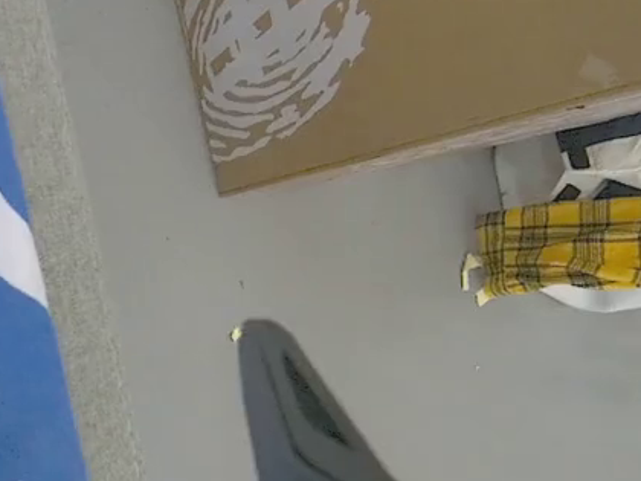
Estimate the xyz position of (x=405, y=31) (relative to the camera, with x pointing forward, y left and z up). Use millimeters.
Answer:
(596, -56, 151)

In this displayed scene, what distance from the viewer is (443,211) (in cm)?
110.2

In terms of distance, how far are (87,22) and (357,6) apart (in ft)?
0.771

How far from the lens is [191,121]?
74.9 cm

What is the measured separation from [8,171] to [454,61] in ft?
1.563

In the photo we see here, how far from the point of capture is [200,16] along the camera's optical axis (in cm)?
73.2

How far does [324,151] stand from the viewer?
26.12 inches

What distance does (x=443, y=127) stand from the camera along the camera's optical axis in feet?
1.931

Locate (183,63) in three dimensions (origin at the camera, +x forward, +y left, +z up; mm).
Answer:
(755, 135, 177)

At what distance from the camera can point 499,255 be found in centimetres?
119.5

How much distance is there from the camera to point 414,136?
1.989ft

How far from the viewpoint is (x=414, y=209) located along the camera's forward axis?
104.7 cm

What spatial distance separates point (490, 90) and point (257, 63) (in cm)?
22.2

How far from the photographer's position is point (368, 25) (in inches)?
24.29

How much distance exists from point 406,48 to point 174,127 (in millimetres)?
238

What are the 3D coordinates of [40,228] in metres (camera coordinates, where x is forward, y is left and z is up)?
(0.171, 0.066, 0.004)
